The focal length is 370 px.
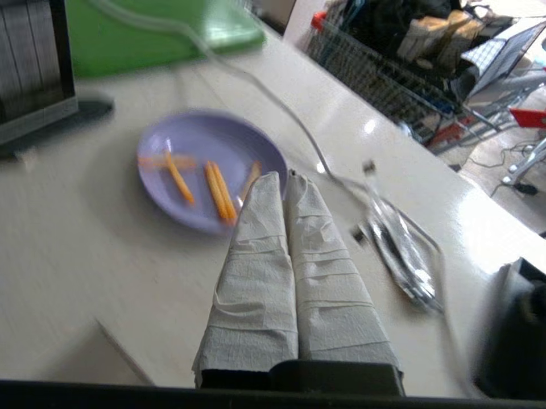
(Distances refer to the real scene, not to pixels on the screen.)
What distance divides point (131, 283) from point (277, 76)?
0.43 metres

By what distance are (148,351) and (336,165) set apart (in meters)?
0.37

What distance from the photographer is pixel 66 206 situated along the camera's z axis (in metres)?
0.38

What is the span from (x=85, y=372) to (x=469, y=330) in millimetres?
452

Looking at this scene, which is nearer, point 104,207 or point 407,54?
point 104,207

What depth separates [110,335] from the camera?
0.33m

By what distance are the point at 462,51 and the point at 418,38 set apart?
0.10 m

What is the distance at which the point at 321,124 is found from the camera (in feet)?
1.97

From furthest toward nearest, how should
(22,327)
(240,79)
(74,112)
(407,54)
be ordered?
(407,54) > (240,79) > (74,112) > (22,327)

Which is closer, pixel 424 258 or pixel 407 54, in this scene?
pixel 424 258

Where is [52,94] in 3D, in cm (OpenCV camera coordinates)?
(-24.5, -12.3, 38.8)

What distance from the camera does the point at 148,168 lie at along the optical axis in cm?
42.4

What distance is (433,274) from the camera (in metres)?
0.51

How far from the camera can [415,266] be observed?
19.64 inches

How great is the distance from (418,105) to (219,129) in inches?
25.39

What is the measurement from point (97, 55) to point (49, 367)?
0.41 m

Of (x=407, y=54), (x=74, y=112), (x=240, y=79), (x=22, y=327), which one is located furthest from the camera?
(x=407, y=54)

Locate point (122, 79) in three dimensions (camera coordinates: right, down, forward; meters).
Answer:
(-0.217, -0.180, 0.511)

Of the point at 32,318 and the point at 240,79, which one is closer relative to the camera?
the point at 32,318

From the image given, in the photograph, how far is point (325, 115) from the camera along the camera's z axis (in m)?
0.62

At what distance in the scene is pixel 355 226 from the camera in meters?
0.52

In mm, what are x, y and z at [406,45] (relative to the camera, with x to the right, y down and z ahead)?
(325, -388, 917)

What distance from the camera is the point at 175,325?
35.4cm
